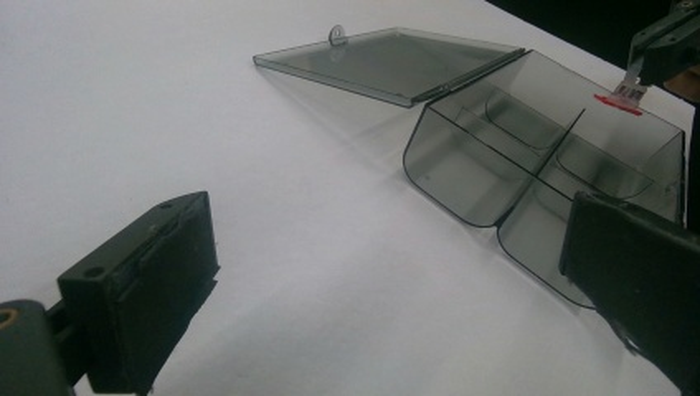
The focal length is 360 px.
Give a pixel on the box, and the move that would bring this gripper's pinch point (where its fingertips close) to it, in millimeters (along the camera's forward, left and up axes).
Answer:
(449, 175), offset (77, -43, 14)

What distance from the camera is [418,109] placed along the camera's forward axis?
0.860ft

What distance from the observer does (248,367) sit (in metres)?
0.12

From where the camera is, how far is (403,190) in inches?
7.71

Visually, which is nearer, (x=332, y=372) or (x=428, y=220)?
(x=332, y=372)

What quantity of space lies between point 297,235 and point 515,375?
10.3cm

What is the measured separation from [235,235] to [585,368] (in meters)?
0.15

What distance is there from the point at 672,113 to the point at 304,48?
0.43 metres

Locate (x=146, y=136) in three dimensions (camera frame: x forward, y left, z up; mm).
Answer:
(173, 99, 30)

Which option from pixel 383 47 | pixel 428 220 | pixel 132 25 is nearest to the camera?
pixel 428 220

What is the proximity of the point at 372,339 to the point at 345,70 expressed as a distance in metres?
0.20

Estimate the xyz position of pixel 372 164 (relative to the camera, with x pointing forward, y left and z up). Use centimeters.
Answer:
(20.4, -1.3, 1.9)

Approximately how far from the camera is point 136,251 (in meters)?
0.06

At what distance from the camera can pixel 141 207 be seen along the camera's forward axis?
0.14m

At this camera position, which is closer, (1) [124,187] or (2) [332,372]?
(2) [332,372]

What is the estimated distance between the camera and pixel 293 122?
8.35 inches

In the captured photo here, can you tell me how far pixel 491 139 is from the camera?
26.0cm

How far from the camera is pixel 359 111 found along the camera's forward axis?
0.24 meters
